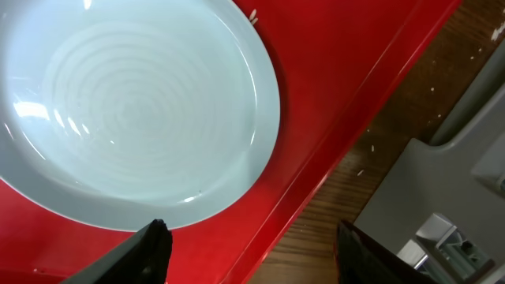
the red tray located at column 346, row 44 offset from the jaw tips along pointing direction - 0.115 m
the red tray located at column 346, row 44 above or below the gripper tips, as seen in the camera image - Above
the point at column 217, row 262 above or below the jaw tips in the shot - Below
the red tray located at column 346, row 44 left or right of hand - Right
